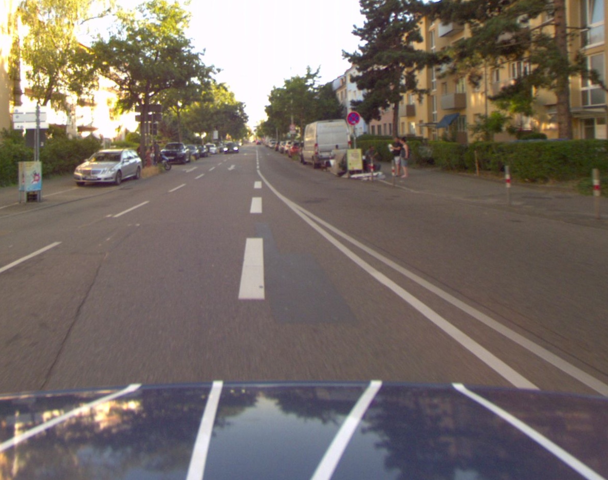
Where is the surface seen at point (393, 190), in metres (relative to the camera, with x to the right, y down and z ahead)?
(2.76, -1.68, 16.07)

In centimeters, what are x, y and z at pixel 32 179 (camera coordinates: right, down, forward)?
(-805, -168, 1261)

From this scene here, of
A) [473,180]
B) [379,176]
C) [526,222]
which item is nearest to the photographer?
[526,222]

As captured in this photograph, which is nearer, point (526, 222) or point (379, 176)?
point (526, 222)

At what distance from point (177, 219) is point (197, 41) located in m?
17.0

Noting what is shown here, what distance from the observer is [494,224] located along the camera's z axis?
10182 millimetres

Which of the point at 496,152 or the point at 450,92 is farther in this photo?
the point at 450,92

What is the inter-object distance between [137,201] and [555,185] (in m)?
11.8

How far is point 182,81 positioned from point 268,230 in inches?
803

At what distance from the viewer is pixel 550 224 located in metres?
10.2

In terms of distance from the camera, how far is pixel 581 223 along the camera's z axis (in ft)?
33.2

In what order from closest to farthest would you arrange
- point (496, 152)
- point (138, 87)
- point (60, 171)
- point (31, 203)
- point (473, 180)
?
point (31, 203) < point (496, 152) < point (473, 180) < point (60, 171) < point (138, 87)

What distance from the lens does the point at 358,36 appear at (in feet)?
116

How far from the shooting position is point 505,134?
28371 millimetres

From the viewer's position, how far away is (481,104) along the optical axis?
107 ft

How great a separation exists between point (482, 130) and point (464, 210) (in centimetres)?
2104

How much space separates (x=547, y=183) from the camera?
14.3 meters

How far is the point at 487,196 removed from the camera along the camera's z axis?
1401cm

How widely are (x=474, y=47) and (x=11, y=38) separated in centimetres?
2555

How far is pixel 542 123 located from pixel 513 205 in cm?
1689

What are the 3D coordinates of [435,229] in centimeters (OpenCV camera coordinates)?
(231, -25, 934)

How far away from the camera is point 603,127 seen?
74.6 feet

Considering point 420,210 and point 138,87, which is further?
point 138,87
